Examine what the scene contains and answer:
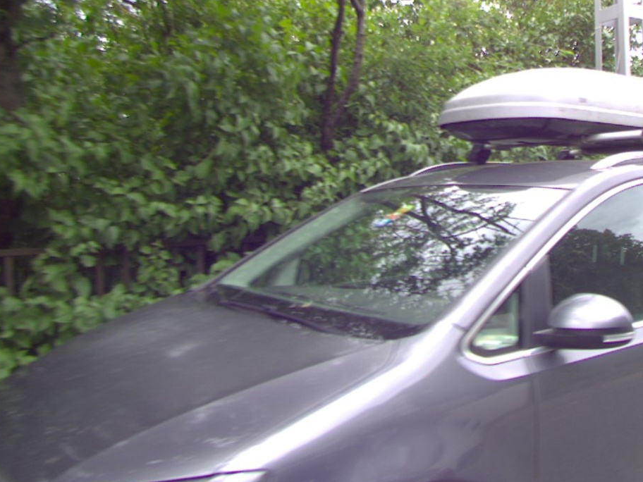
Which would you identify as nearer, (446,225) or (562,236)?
(562,236)

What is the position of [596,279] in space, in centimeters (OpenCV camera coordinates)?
(163, 22, 396)

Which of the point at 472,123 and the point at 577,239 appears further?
the point at 472,123

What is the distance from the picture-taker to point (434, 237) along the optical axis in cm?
387

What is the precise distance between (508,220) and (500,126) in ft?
3.27

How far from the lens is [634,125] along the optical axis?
3240 mm

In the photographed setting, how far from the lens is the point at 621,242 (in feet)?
8.25

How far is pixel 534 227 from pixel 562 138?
4.06 feet

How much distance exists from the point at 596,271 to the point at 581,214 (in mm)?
1933

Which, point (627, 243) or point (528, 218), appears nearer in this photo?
point (528, 218)

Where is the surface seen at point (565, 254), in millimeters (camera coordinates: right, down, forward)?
(991, 53, 2725)

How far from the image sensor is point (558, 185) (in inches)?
102

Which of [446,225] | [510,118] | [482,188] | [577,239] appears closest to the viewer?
[577,239]

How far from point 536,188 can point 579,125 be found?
39 cm

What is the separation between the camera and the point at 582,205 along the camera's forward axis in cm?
235

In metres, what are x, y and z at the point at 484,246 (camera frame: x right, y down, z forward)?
(0.54, 0.02, 2.24)

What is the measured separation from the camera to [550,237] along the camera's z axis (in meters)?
2.10

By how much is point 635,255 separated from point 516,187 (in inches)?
21.8

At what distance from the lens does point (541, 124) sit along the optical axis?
3098 mm

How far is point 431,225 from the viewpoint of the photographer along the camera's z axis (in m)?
3.93

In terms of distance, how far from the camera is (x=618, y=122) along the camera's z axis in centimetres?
322

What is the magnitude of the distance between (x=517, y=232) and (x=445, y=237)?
61.2 inches

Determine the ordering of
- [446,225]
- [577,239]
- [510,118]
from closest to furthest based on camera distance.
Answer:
[577,239]
[510,118]
[446,225]
